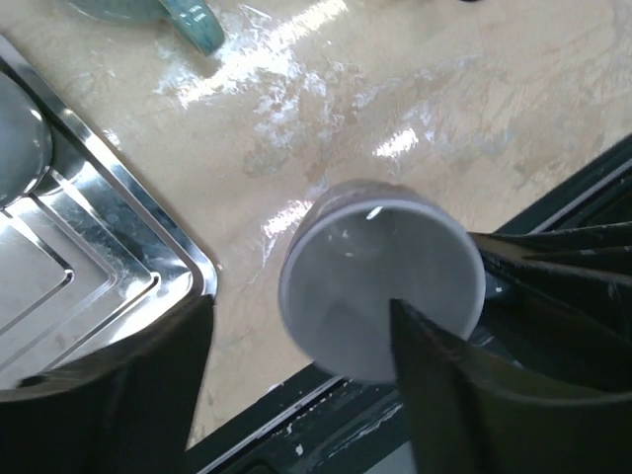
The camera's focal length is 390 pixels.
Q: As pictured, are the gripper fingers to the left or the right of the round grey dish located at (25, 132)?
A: right
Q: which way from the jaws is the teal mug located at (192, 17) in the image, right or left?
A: left
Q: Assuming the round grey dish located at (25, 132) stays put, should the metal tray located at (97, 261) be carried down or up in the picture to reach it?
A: up
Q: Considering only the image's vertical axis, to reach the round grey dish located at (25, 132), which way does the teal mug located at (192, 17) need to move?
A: down
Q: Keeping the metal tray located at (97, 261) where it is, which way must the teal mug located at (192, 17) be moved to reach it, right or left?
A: left
